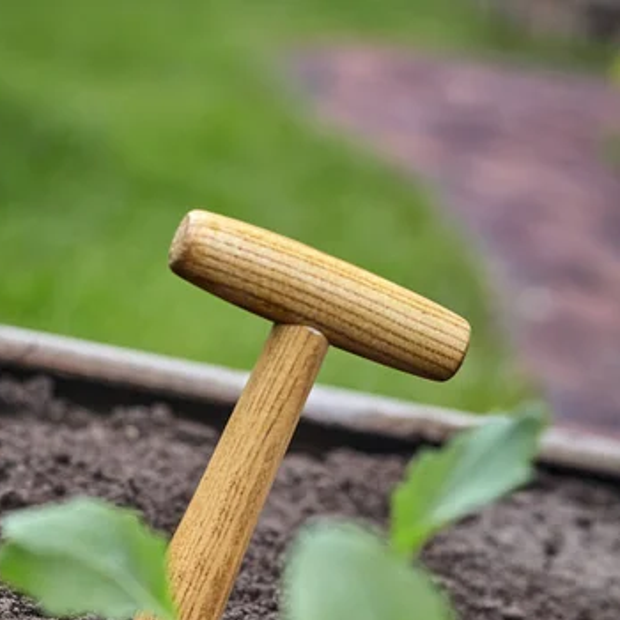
- What's the depth of the green seedling seen at x=139, y=581 in this frame, in mm? Tell me briefly.
- From the viewpoint of this photo, the green seedling seen at x=139, y=581 is 712 millimeters away.
- How far back from the lens is the vertical wooden shaft, in mm? Tell me briefly.
- The vertical wooden shaft sits 800 millimeters from the camera.
